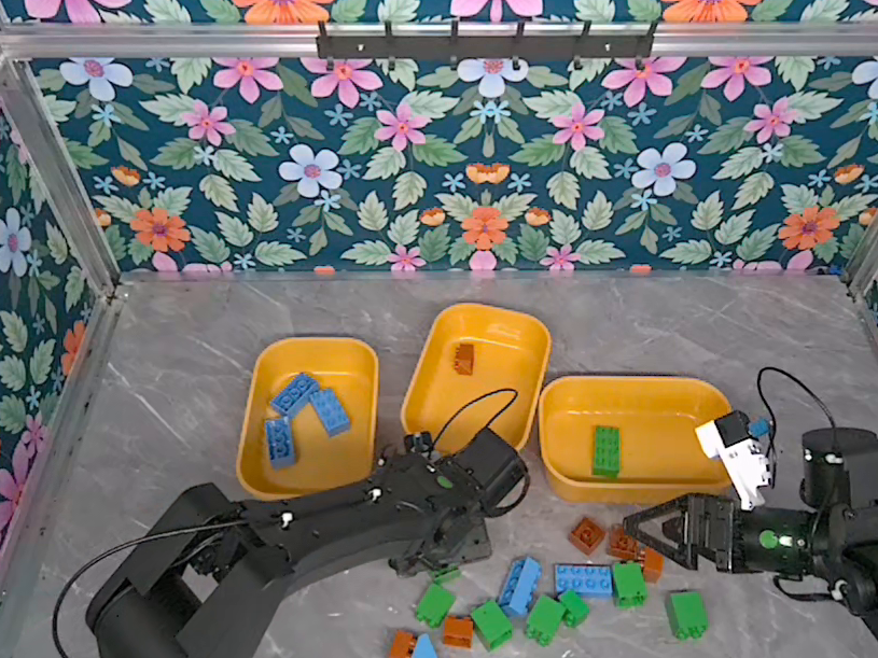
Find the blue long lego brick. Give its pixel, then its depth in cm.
(304, 386), 106.4 cm
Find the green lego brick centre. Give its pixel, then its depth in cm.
(628, 579), 89.6 cm
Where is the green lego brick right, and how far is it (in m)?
(688, 614), 0.891 m
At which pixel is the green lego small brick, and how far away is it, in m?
(546, 615), 0.865 m
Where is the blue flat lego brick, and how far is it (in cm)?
(591, 577), 89.8 cm
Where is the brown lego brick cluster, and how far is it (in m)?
(586, 534), 0.942 m
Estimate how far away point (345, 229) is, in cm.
119.3
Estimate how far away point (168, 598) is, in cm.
49.8
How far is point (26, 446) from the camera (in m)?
1.056
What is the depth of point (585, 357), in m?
1.126
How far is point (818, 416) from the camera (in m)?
1.062
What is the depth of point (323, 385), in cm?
108.1
